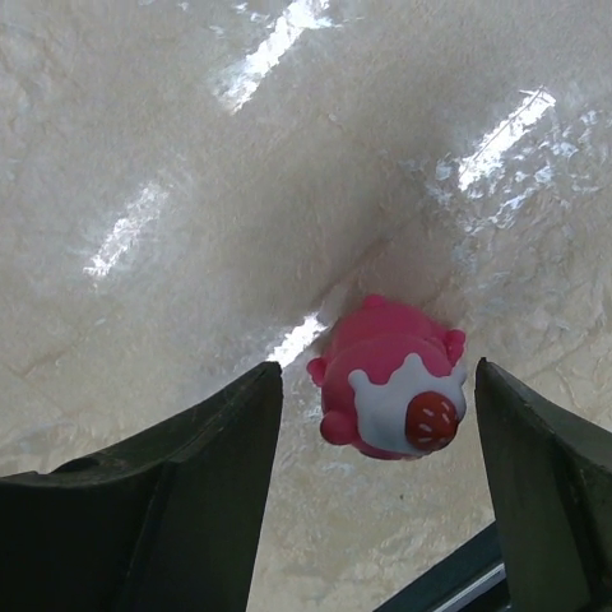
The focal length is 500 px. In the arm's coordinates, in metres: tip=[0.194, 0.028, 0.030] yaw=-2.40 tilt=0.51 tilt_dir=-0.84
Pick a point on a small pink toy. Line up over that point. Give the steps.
Small pink toy: pixel (390, 379)
Going straight down, the gripper lands at: (377, 374)
Gap right in the image ≈ 0.004 m
Gap up in the image ≈ 0.014 m
Image right, in the arm's axes = (cos(yaw), sin(yaw)) = (cos(-2.40), sin(-2.40)) = (-0.737, -0.675)
Image up, in the arm's axes = (-sin(yaw), cos(yaw)) = (0.675, -0.737)
Move = gap right · image right + gap up · image up = 0.004 · (-0.737, -0.675) + 0.014 · (0.675, -0.737) = (0.007, -0.013) m
New position = tip + move = (0.194, 0.028) + (0.007, -0.013) = (0.201, 0.015) m
Length of the move = √(0.007² + (-0.013)²) = 0.015 m
Lined up before moving (within 0.02 m)? 0.015 < 0.02, so yes
